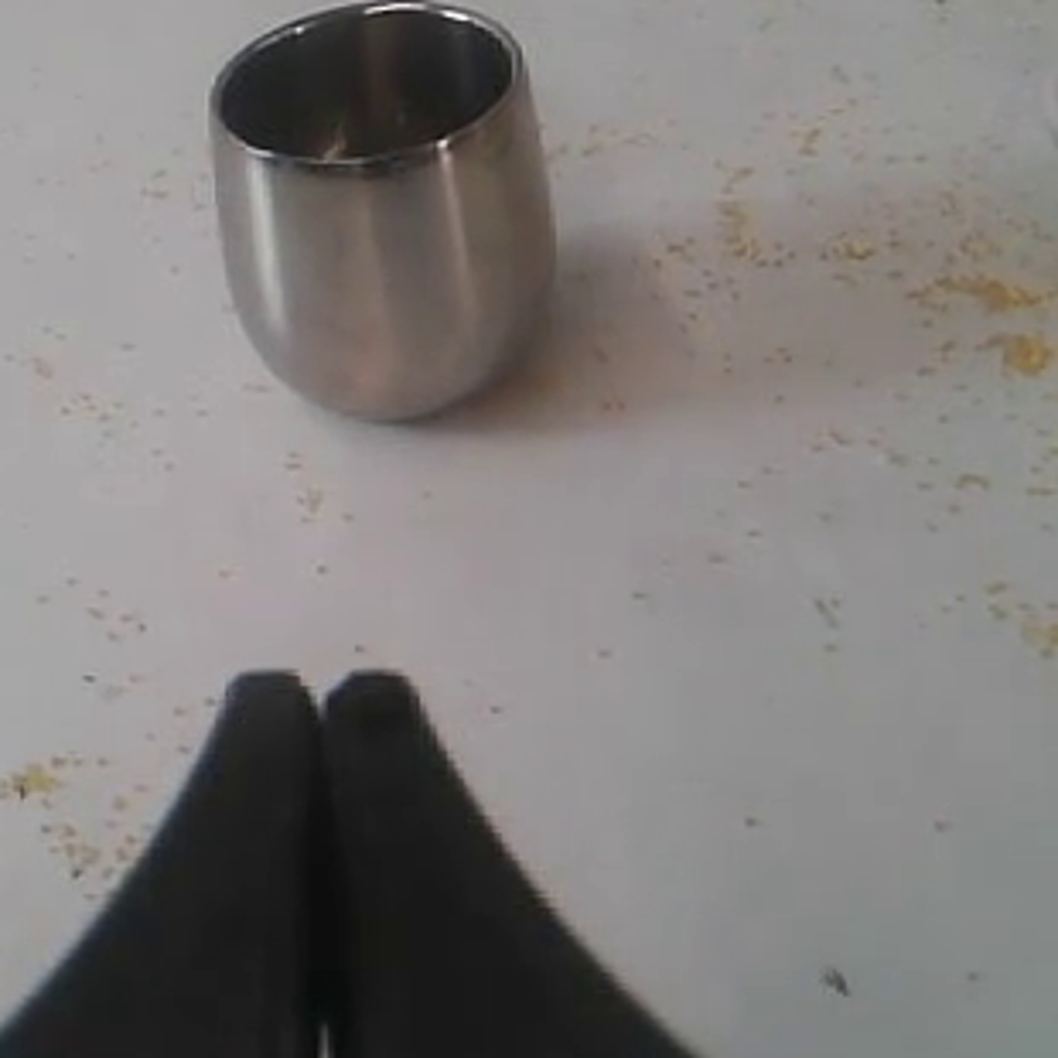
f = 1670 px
Can you estimate how wide the cup near (380, 209) actually is? Use a full sentence.
The physical width of the cup near (380, 209) comes out to 6.9 centimetres.

How far from the camera would you say the cup near (380, 209) is? Use a full sentence.
From the lens, the cup near (380, 209) is about 32.9 centimetres away.

